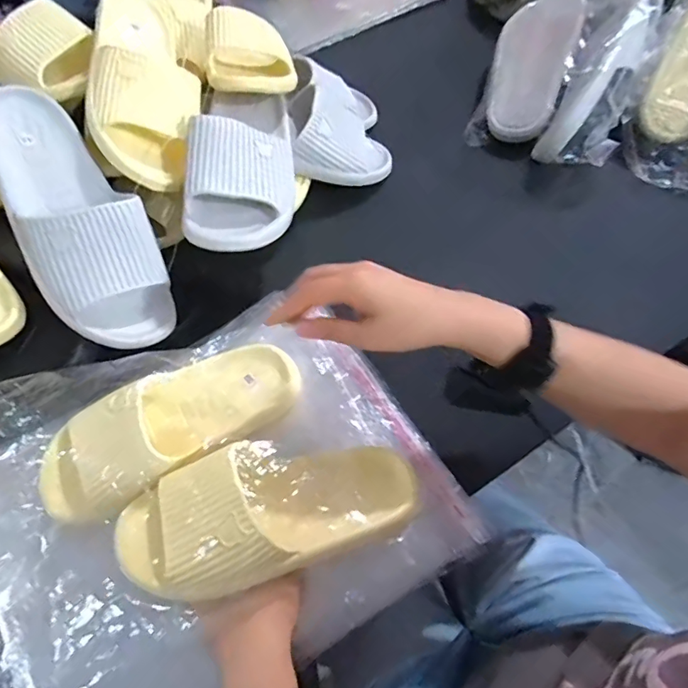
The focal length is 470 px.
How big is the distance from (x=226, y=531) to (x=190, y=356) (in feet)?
0.575

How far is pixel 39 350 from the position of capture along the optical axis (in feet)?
1.560

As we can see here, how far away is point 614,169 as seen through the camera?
0.649 metres

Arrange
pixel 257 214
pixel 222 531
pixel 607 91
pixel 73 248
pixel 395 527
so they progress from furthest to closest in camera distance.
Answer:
pixel 607 91, pixel 257 214, pixel 73 248, pixel 395 527, pixel 222 531

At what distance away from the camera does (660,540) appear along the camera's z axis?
1.113 m

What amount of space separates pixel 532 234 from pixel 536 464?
709 millimetres

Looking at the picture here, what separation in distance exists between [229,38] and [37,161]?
25.9cm

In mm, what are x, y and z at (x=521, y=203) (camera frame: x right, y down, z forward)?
(255, -200, 695)

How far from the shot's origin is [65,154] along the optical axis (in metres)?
0.485

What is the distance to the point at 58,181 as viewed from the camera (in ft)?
1.576

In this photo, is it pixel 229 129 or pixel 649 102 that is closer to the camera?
pixel 229 129

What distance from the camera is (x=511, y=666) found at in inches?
17.48

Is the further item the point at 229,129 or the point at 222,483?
the point at 229,129

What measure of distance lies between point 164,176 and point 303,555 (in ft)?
1.321

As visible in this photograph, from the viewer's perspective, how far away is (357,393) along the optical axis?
19.00 inches

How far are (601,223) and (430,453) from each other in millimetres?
477

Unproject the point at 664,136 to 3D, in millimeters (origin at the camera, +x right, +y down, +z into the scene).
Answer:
(423, -273, 646)

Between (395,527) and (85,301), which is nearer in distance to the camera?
(395,527)

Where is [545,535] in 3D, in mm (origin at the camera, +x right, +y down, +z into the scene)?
(257, 245, 601)

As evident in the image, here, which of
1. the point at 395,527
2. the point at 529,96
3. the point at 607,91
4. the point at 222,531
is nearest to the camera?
the point at 222,531

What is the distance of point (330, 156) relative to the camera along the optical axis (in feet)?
1.972

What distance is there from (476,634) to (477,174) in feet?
1.942

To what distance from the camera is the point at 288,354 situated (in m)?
0.498
